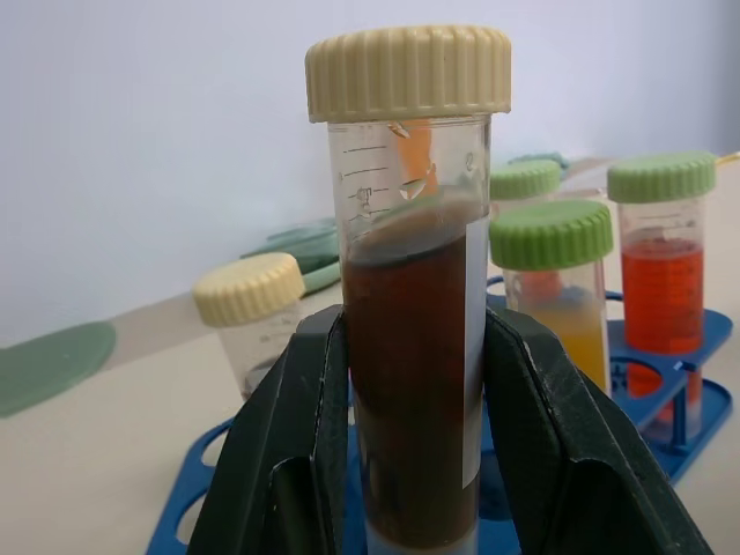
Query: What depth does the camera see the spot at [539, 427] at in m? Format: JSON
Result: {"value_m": 0.064}
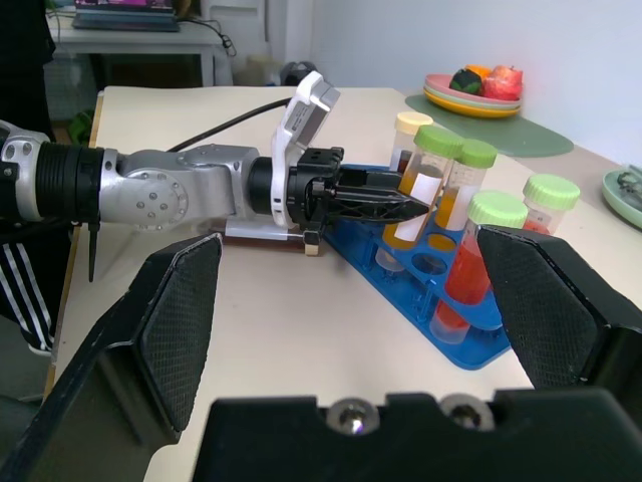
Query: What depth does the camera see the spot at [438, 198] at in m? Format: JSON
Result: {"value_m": 0.374}
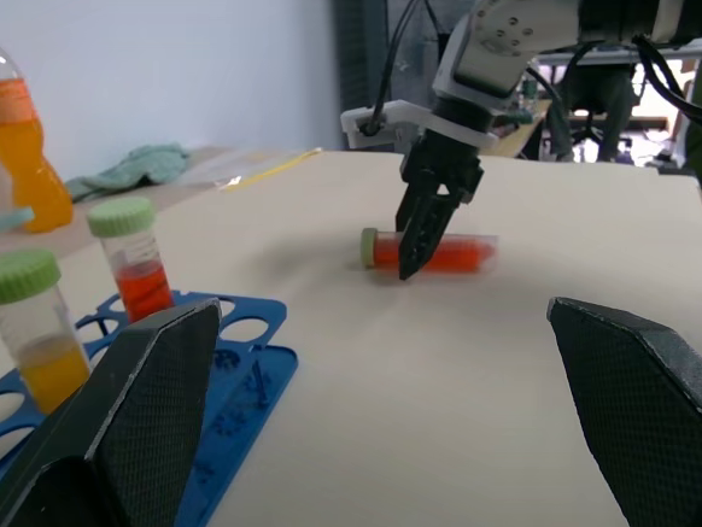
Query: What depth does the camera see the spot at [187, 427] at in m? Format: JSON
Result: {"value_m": 0.080}
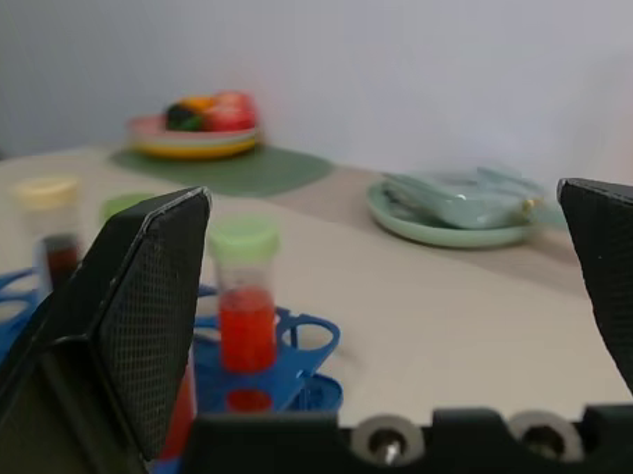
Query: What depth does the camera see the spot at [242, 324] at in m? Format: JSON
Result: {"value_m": 0.282}
